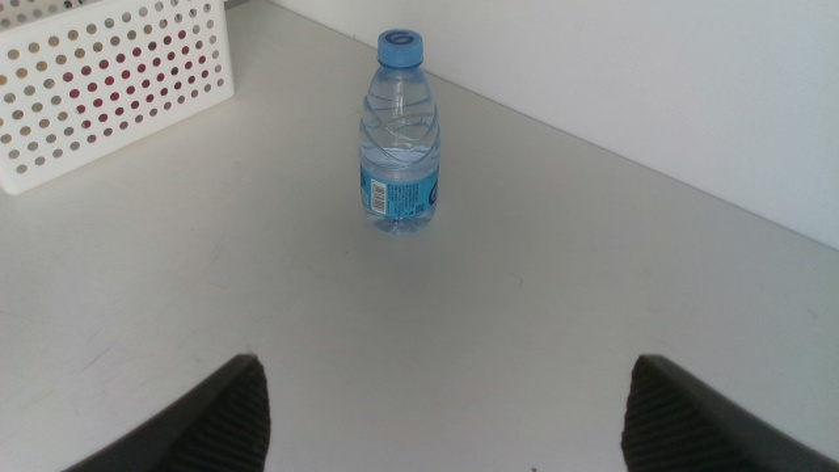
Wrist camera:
From fingertips to the bottle at 400,126, what's the distance?

roughly 35.0 cm

